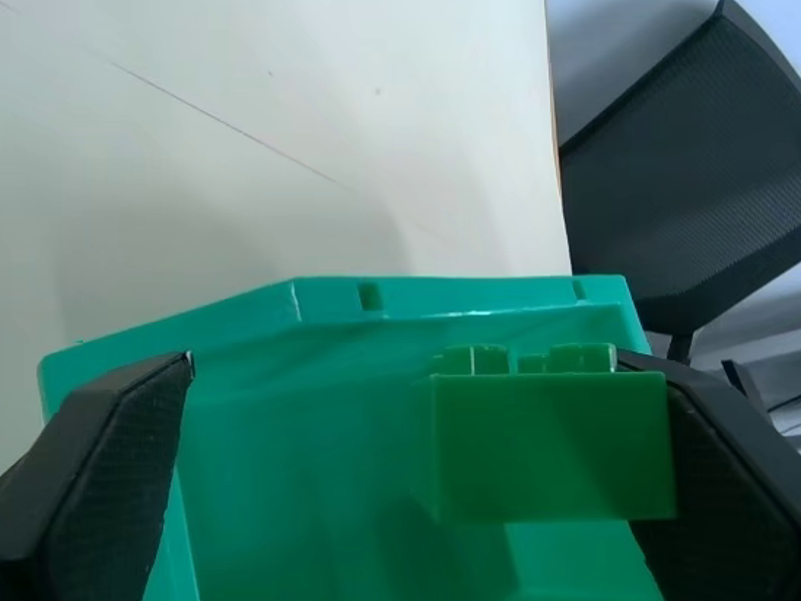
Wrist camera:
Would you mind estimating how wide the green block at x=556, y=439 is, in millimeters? 33 millimeters
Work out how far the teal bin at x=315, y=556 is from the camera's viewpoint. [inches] 7.5 inches
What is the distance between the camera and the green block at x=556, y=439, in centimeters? 7.9 centimeters
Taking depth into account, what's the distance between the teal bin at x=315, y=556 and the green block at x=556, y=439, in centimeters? 13.4 centimeters
